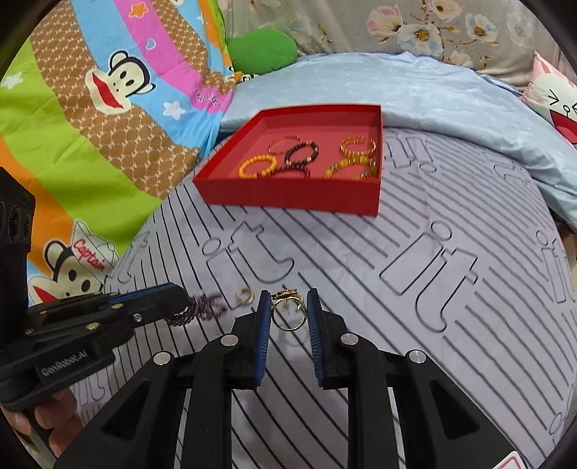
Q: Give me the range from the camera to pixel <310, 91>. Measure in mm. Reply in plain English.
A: I'd say 456 mm.
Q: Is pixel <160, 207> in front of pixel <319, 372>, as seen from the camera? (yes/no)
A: no
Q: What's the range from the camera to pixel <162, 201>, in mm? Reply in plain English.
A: The depth is 377 mm.
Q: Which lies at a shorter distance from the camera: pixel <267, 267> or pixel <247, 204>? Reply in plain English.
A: I'd say pixel <267, 267>.
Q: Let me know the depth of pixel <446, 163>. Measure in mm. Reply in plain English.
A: Estimated at 257 mm.
